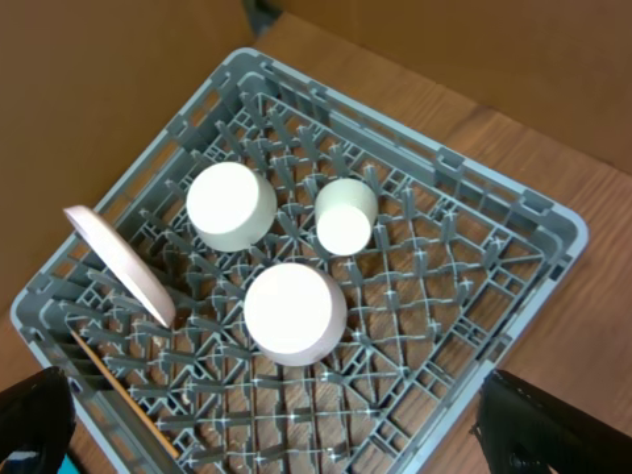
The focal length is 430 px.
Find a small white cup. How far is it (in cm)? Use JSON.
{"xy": [232, 202], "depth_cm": 52.9}
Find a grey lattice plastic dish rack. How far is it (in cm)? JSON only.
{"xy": [437, 282], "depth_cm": 50.4}
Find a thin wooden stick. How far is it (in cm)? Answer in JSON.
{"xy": [124, 393], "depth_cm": 55.8}
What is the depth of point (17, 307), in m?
0.561
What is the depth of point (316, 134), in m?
0.614
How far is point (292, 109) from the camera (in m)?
0.632
